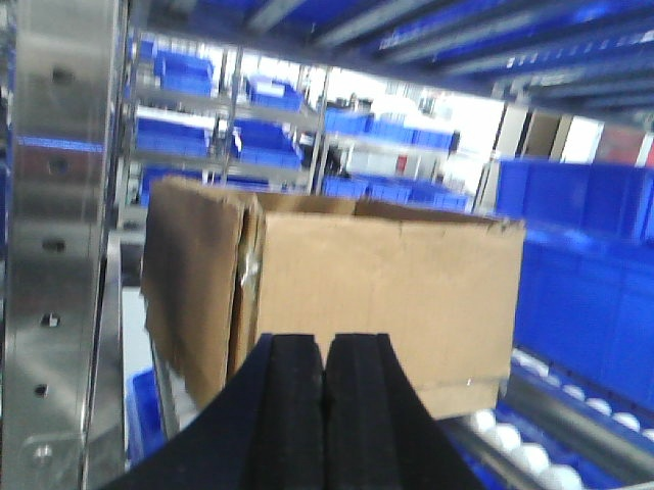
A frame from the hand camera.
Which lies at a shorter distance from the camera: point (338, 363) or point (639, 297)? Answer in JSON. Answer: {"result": "point (338, 363)"}
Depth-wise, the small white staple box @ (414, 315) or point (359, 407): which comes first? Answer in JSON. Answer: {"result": null}
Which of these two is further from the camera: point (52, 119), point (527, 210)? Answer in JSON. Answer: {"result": "point (527, 210)"}
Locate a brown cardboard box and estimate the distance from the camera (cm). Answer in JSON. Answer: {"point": [378, 297], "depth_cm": 45}
